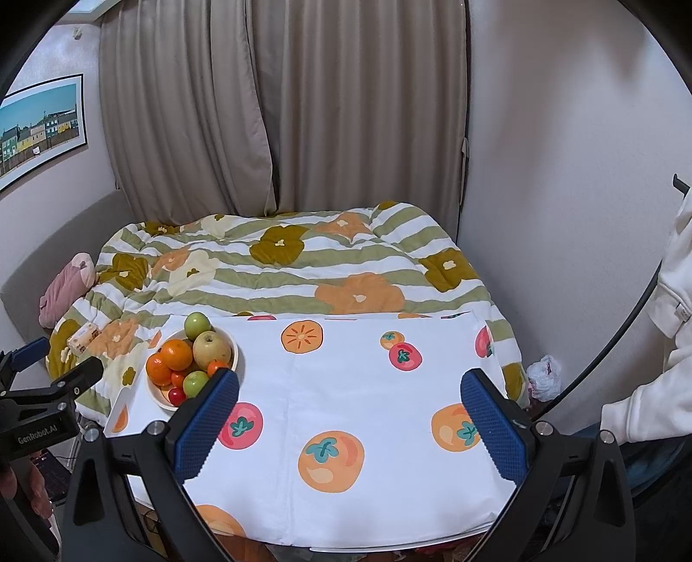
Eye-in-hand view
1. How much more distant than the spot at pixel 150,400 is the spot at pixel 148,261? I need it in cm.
66 cm.
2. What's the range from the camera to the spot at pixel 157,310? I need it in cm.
85 cm.
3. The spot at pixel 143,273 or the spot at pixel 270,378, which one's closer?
The spot at pixel 270,378.
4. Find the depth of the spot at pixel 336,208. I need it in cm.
146 cm.
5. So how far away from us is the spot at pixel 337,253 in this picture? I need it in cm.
99 cm.
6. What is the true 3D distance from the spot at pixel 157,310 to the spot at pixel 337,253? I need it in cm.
75 cm.
